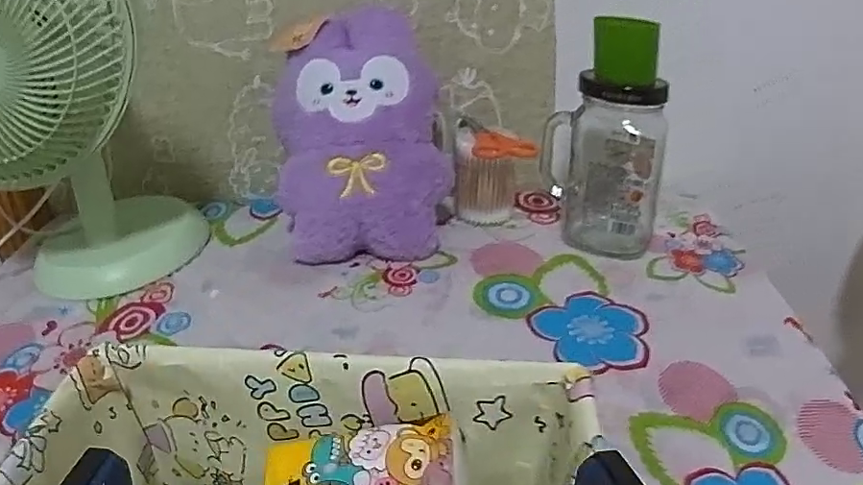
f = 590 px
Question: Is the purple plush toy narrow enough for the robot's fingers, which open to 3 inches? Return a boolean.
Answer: False

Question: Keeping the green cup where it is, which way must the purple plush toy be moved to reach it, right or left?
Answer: Right.

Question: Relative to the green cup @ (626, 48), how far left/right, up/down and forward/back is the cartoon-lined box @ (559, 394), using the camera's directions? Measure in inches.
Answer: 4.9 inches to the left, 8.3 inches down, 6.7 inches back.

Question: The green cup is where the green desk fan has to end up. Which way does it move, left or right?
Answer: Right.

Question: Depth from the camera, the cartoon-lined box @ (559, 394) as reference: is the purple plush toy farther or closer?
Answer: Farther.

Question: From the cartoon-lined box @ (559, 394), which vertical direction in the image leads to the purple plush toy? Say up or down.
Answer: Up.

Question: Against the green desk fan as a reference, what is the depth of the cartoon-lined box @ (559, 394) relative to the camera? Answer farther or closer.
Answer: Closer.

